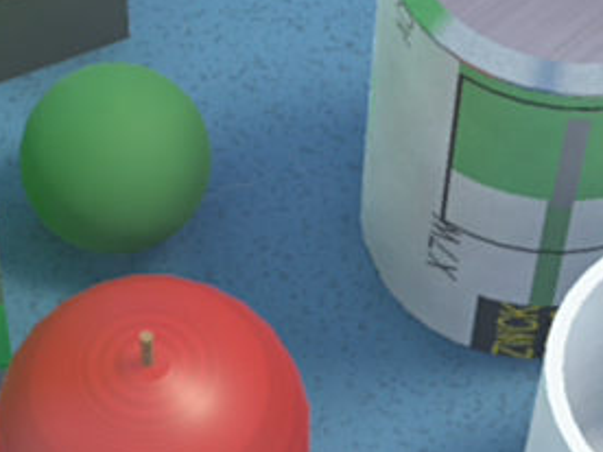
**Depth to the spot at pixel 392,295, please. [centimeters]**
60.6cm.

**Estimate how far from the lens the ball located at 114,158 is. [centimeters]**
57.7cm.

**So how far is the ball located at 114,158 from the spot at pixel 392,295 (centimeters)?**
7.3cm.

**Determine whether the spot at pixel 171,280 is positioned farther from the camera than the spot at pixel 348,105.**
No.

